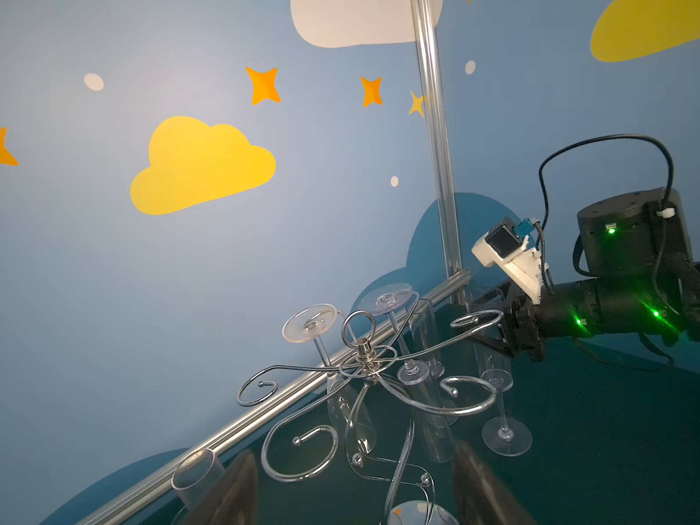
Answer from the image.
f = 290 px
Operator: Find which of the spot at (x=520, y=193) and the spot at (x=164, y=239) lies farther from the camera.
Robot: The spot at (x=520, y=193).
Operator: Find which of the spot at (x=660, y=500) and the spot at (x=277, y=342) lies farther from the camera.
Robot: The spot at (x=277, y=342).
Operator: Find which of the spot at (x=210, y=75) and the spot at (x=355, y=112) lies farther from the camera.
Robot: The spot at (x=355, y=112).
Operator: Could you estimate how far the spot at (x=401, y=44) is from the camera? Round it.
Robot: 0.74 metres.
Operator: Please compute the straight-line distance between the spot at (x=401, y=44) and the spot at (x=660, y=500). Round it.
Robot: 0.91 metres.
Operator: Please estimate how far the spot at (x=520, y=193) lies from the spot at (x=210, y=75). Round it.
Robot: 0.68 metres.
